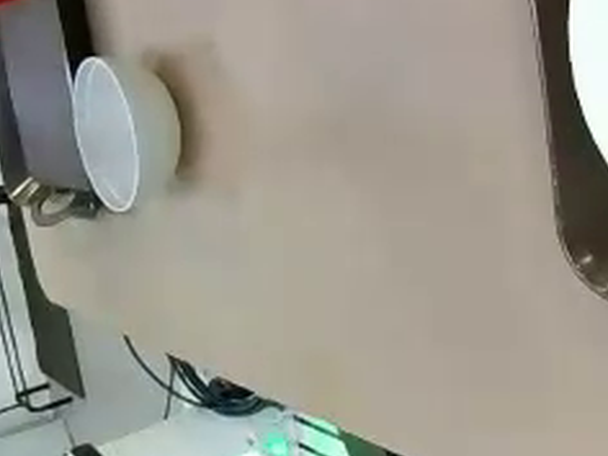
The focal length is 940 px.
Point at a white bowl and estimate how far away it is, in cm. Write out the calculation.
Location: (127, 124)
Edges: (126, 60), (126, 209)
Apparent size = 209 - 60 = 149 px
True size ≈ 10.9 cm
Distance = focal length * true size / apparent size = 940 * 10.9 / 149 = 68.8 cm
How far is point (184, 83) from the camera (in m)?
0.630
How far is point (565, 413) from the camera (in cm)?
39.6
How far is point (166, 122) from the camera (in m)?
0.631
